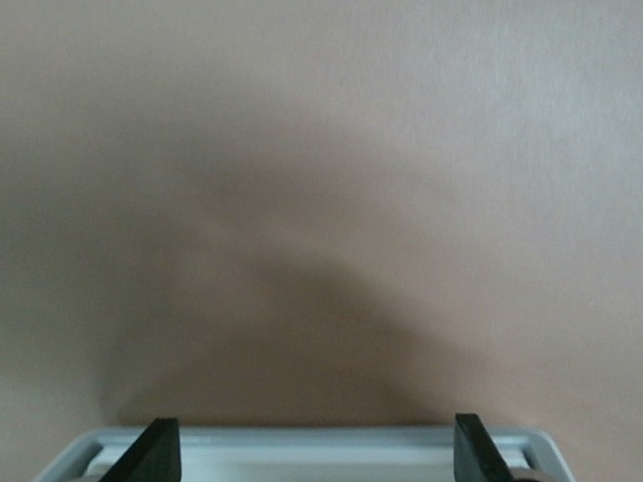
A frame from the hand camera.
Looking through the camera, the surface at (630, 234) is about 0.228 m away.
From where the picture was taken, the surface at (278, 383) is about 0.282 m away.
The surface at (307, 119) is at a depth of 0.238 m.
